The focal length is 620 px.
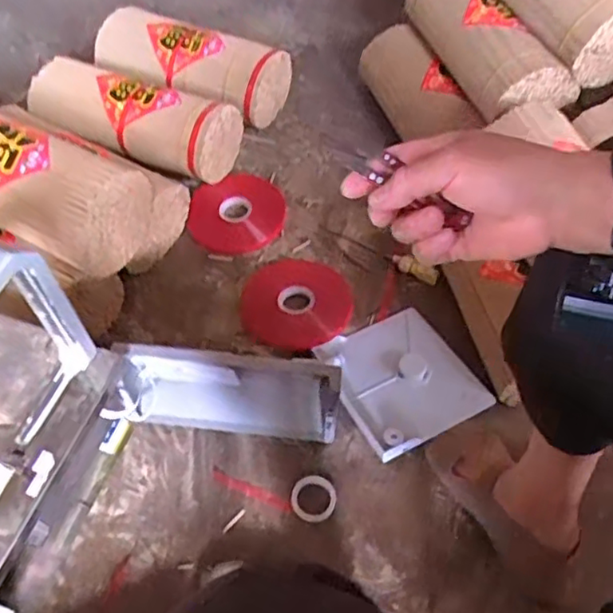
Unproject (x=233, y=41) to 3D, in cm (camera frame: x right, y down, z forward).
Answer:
(-12.6, -45.9, 107.6)

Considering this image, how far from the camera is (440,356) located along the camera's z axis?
0.840 m

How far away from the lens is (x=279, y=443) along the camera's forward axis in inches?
30.37

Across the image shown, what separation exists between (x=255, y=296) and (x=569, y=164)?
1.955ft

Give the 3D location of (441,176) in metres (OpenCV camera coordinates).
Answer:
(0.076, -0.073, 0.352)

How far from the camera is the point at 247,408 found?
0.770m

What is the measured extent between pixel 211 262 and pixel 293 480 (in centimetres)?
35.8

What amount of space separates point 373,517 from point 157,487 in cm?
26.2

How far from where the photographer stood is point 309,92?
1221mm

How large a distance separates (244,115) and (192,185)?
0.162 m

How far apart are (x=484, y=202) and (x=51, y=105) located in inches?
34.27

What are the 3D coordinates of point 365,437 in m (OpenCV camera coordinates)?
(0.074, 0.163, 0.779)

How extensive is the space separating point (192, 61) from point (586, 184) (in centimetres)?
87.7

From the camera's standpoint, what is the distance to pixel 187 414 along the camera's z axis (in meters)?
0.780

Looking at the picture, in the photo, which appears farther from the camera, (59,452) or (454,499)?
(454,499)

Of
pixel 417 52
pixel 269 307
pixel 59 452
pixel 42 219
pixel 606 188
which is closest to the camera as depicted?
pixel 606 188

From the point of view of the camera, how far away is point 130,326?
0.864 m

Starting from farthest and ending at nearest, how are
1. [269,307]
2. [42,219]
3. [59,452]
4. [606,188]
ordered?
[269,307] > [42,219] > [59,452] > [606,188]

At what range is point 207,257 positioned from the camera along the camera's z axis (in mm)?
946

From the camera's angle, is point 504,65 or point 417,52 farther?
point 417,52

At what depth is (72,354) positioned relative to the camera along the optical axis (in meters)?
0.649

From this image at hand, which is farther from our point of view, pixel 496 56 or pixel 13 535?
pixel 496 56

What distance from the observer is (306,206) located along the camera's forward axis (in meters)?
1.031
